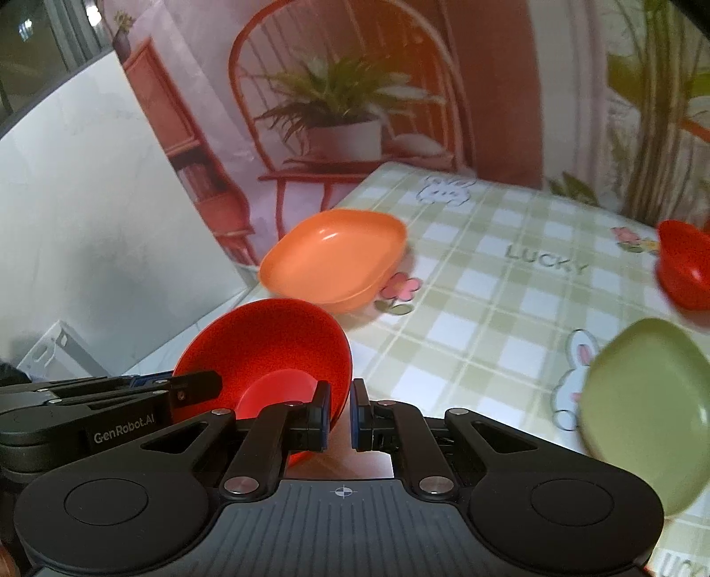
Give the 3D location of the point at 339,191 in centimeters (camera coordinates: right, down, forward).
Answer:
(-0.2, -24.3, 65.3)

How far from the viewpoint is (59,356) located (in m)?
0.78

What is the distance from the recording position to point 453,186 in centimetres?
43.9

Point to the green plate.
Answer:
(644, 413)

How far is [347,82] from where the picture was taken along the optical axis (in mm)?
433

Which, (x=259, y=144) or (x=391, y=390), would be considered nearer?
(x=391, y=390)

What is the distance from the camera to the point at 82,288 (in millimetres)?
888

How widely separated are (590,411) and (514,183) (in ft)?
1.29

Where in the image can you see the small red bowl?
(686,271)

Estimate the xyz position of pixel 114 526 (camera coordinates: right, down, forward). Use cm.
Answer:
(-3.7, 3.6, 3.7)

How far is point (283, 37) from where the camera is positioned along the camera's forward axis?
1.268 feet

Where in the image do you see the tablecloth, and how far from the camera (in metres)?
[488, 284], 0.304 metres

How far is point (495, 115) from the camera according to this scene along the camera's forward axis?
0.37 m

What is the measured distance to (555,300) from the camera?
10.58 inches

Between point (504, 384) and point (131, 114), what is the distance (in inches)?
42.44

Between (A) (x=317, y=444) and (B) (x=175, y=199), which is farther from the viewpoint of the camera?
(B) (x=175, y=199)

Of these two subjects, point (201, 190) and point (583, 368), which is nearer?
point (583, 368)

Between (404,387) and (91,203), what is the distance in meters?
1.05

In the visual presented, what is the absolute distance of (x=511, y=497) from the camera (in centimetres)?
4.9

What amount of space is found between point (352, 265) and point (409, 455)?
307 millimetres
